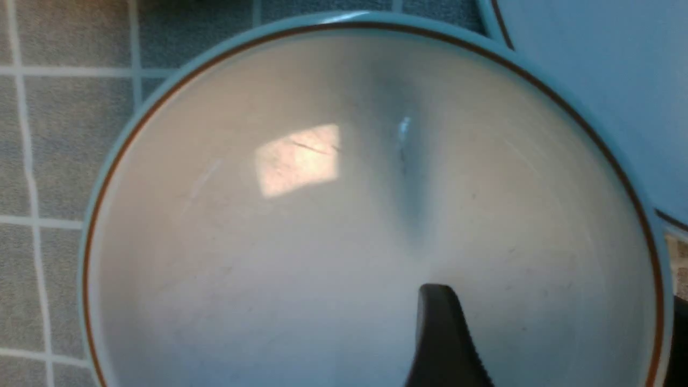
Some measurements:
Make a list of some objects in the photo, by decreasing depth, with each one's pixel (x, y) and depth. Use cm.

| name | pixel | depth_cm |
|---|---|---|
| gray checkered cloth | [73, 73] | 14.2 |
| white plate | [279, 212] | 12.2 |
| white plate | [628, 63] | 11.2 |

